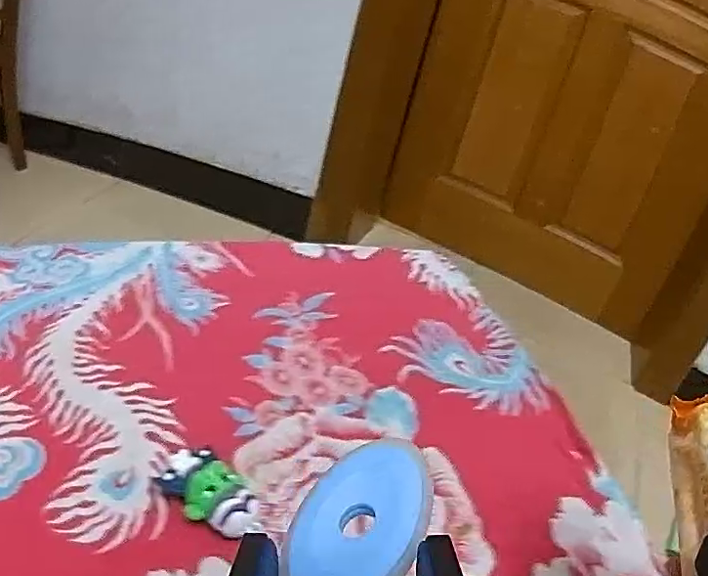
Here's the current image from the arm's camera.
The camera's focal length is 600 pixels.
How far off is point (283, 467) from whoever took this picture? No need to be exact. Reply in plain English.
Answer: From the viewpoint of this photo, point (283, 467) is 26 centimeters away.
Give the depth of the wooden door at pixel (620, 22) relative to the camera. No need to be exact. Reply in plain English.
Answer: The wooden door at pixel (620, 22) lies at roughly 122 centimeters from the camera.
which one is more distant point (103, 554) or the round blue disc at pixel (356, 545)
Reply in plain English.
Answer: Given point (103, 554) and the round blue disc at pixel (356, 545), the farther one from the lens is point (103, 554).
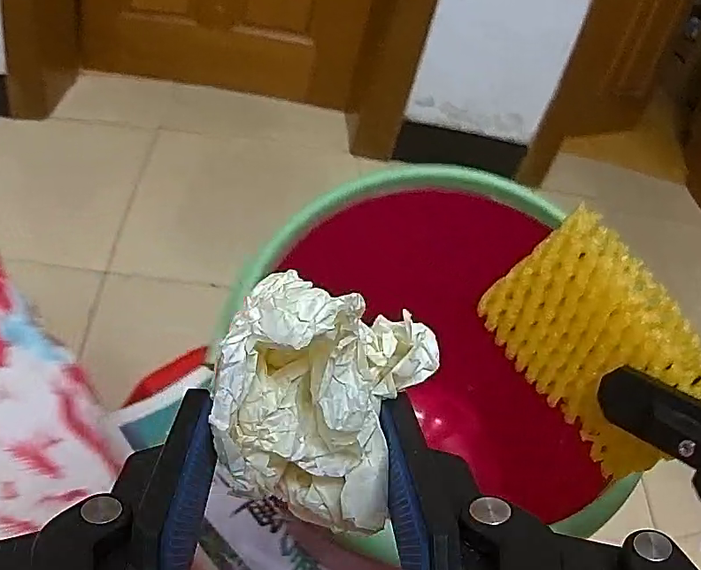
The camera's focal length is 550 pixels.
How far off is point (397, 140) from whoever took this picture? No need to be exact. Reply in plain English.
Answer: From the viewpoint of this photo, point (397, 140) is 131 centimeters away.
Give the depth of point (248, 142) relative to the camera. No need to be exact. Reply in plain English.
Answer: Point (248, 142) lies at roughly 129 centimeters from the camera.
which one is more distant point (504, 331) or point (382, 471)
Reply in plain English.
Answer: Given point (504, 331) and point (382, 471), the farther one from the lens is point (504, 331).
